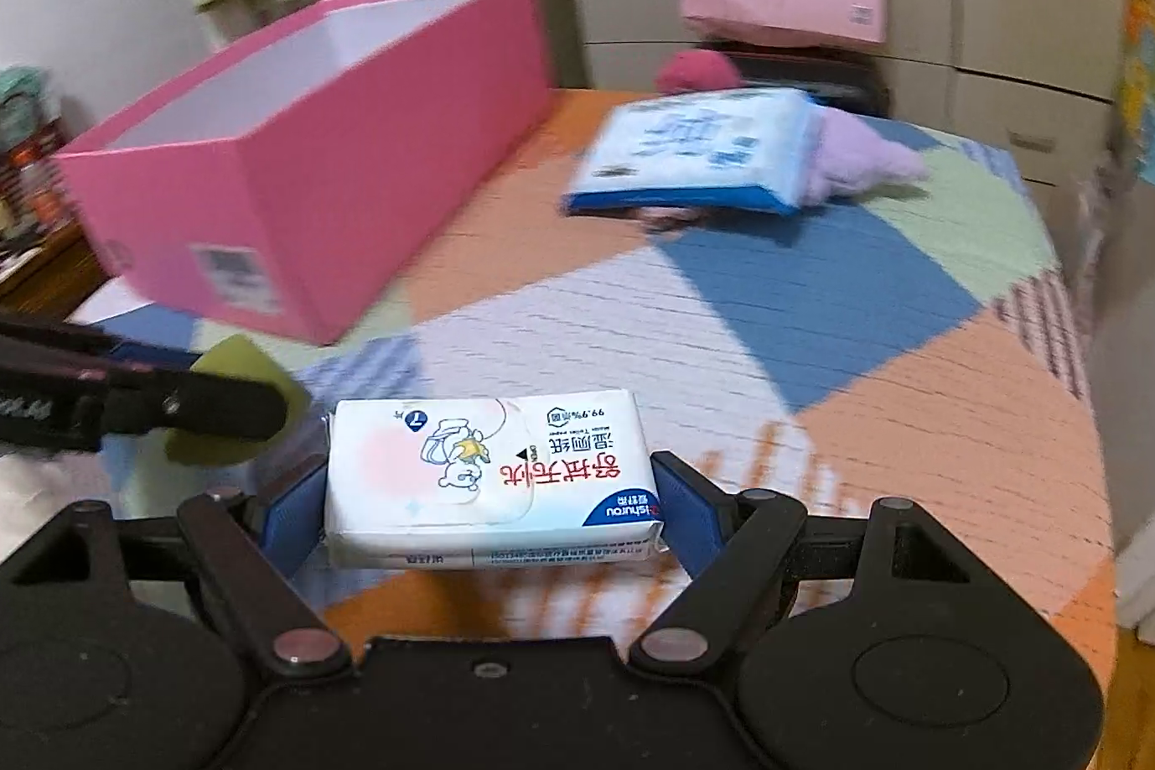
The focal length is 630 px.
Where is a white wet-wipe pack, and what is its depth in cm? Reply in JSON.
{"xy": [489, 478], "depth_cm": 13.1}
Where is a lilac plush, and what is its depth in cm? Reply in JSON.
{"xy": [859, 151], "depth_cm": 26.9}
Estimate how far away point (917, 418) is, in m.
0.184
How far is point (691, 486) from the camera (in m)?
0.116
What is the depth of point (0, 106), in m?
0.963
